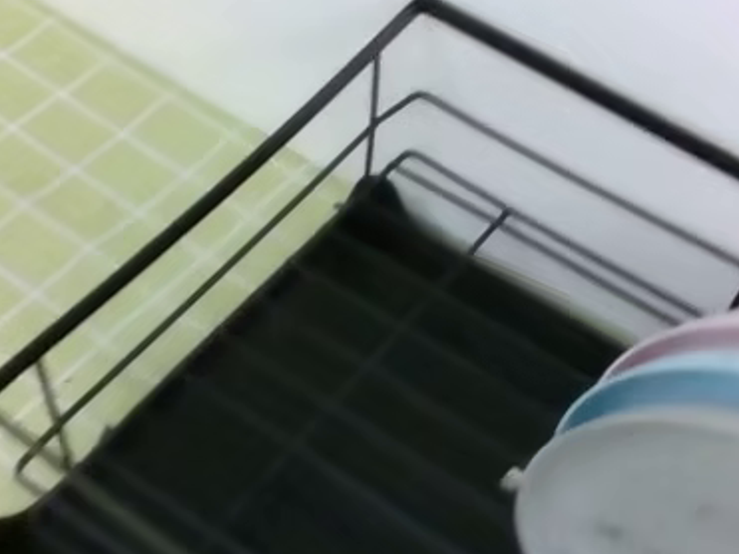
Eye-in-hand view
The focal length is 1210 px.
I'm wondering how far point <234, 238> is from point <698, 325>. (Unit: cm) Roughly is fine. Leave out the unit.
30
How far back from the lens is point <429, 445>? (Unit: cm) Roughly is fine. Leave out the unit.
59
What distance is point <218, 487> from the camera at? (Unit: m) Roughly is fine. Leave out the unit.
0.56
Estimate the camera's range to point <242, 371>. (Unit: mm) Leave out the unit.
604
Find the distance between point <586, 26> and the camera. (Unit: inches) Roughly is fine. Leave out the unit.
22
